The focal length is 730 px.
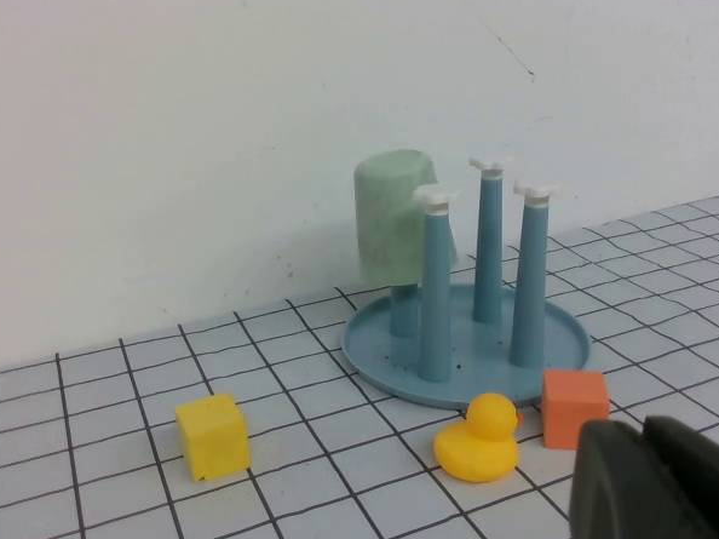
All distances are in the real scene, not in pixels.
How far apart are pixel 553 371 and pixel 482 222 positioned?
5.61 inches

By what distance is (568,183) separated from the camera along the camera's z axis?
0.760 metres

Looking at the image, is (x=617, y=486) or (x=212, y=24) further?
(x=212, y=24)

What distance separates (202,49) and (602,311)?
0.383 m

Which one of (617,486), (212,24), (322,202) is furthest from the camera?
(322,202)

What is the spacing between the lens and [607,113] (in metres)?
0.750

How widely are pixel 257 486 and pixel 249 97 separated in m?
0.304

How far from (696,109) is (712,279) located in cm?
22.3

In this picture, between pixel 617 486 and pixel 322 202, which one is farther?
pixel 322 202

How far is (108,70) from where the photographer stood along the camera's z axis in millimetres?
528

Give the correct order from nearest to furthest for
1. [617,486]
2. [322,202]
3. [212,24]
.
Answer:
[617,486], [212,24], [322,202]

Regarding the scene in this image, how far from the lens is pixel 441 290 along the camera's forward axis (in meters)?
0.495

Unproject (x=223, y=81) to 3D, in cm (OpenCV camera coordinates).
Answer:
(-10.4, -14.3, 56.6)

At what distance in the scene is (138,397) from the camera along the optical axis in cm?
51.3

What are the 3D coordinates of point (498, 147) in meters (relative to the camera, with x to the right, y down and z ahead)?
(0.131, -0.116, 0.704)

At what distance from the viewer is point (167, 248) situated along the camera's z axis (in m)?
0.593

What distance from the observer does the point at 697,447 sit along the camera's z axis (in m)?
0.099

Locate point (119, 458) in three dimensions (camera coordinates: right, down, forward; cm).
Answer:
(-14.7, 11.6, 44.9)

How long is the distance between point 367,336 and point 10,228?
27.5 cm

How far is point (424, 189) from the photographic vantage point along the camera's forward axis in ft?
1.584

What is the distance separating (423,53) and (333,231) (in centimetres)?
17.0

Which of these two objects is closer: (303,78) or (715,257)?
(303,78)

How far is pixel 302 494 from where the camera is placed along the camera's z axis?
0.416 meters
